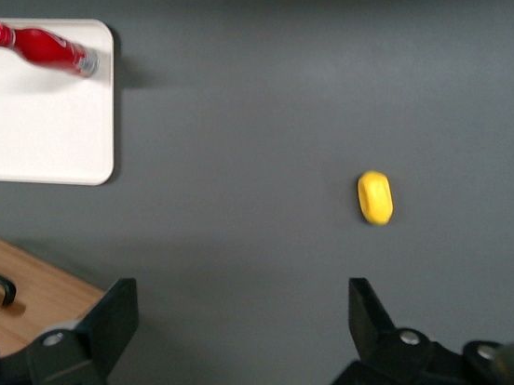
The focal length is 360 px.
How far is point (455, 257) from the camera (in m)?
0.577
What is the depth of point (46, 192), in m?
0.604
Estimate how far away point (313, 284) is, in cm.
59.2
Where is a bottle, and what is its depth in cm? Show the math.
Location: (38, 46)
Edge pixels: (33, 64), (44, 30)
Size in the image = √((44 - 33)² + (64 - 30)²) = 36 px
Actual size ≈ 4.6 cm
Distance from the camera = focal length × actual size / size in the image = 360 × 4.6 / 36 = 46.0 cm
